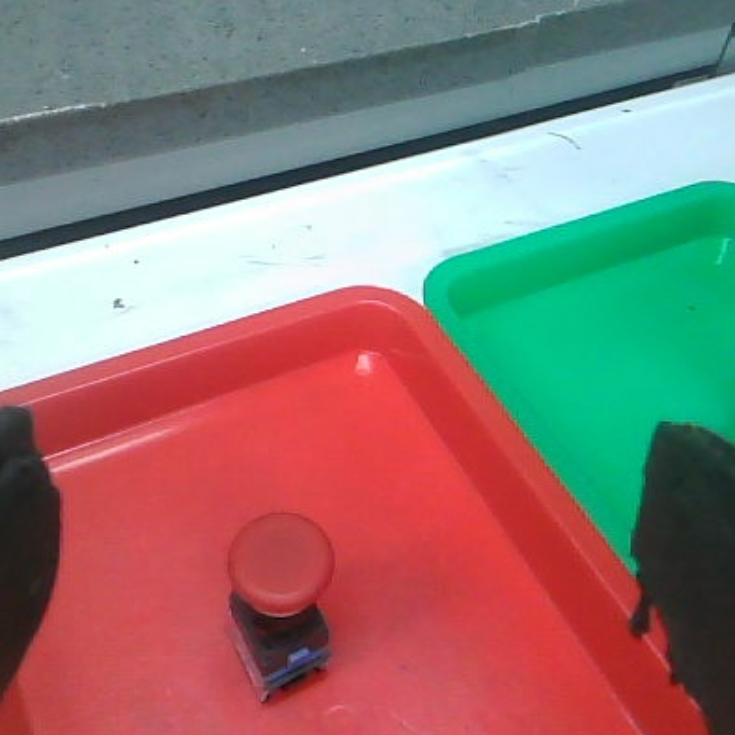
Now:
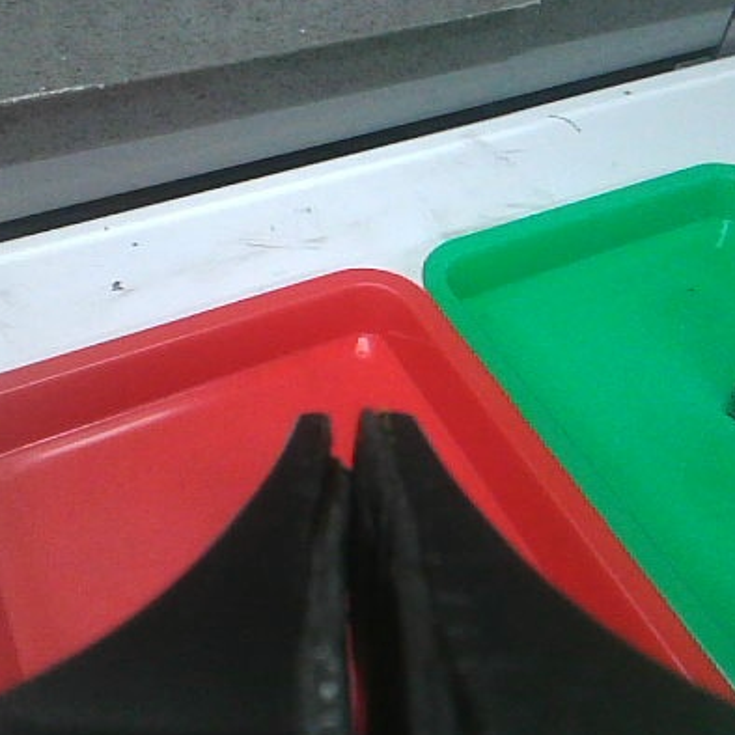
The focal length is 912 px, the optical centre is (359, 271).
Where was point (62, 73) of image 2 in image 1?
[64, 92]
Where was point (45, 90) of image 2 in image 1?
[48, 109]
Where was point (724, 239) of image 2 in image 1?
[724, 257]
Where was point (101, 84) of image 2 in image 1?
[103, 103]
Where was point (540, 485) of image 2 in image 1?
[540, 504]
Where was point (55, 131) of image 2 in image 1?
[56, 149]
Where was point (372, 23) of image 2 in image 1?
[372, 42]
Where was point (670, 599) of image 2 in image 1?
hidden
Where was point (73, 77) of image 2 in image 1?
[75, 96]
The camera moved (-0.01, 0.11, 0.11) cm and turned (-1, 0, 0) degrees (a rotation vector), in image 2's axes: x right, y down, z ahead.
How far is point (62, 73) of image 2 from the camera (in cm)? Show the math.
In image 1: (64, 92)
Lens distortion: small
With the camera's turn undone = (64, 92) rotated by (1, 0, 0) degrees = (63, 75)
Disparity in y = 75 - 73 = 2 px, too small to triangulate
Estimated depth ≈ 50.0 cm
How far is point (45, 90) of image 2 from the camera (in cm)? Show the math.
In image 1: (48, 109)
Lens distortion: small
With the camera's turn undone = (48, 109) rotated by (1, 0, 0) degrees = (47, 93)
Disparity in y = 93 - 90 = 3 px, too small to triangulate
Estimated depth ≈ 48.7 cm
